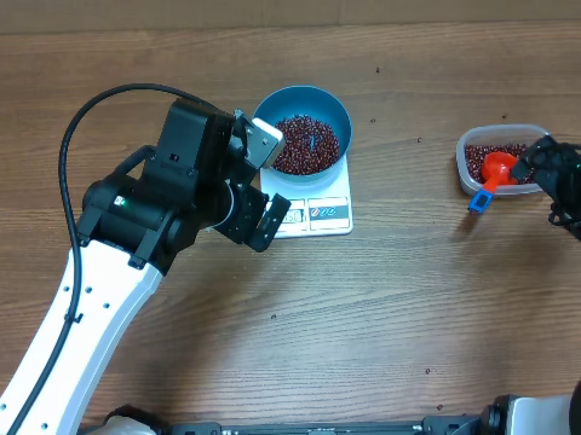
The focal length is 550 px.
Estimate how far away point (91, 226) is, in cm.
42.8
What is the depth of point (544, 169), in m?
0.69
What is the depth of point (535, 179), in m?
0.69
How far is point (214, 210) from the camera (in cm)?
54.4
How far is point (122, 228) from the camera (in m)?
0.43
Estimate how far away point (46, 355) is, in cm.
39.7
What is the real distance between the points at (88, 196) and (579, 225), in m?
0.58
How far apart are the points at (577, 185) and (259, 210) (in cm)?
37.3
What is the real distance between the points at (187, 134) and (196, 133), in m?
0.009
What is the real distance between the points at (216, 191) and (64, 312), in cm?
19.3
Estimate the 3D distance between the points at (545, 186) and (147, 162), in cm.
49.1
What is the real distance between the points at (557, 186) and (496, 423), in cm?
30.8
